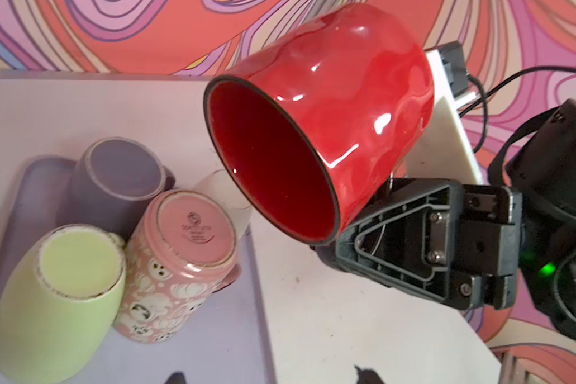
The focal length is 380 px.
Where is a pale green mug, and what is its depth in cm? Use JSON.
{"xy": [59, 302], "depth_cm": 23.5}
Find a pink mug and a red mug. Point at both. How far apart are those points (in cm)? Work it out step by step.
Pink mug: at (182, 244), depth ≈ 30.1 cm
Red mug: at (320, 111), depth ≈ 14.7 cm
Gap in the image plane ≈ 11.7 cm
Depth gap = 30.1 - 14.7 = 15.4 cm
Straight-line distance = √(gap in the image plane² + depth gap²) = √(11.7² + 15.4²) = 19.3 cm
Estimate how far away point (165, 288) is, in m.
0.297
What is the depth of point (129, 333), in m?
0.342
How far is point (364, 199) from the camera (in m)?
0.166
